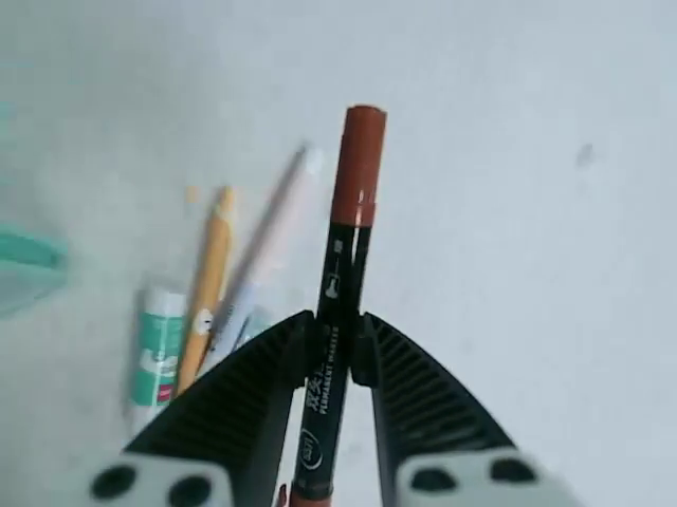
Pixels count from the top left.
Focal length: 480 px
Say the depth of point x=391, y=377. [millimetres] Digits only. 105
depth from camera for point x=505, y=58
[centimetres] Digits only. 27.0
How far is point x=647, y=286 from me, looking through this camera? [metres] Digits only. 0.303
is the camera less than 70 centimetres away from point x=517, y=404 yes
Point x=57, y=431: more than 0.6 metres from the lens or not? no
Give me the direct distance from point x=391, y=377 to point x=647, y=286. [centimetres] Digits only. 26.7
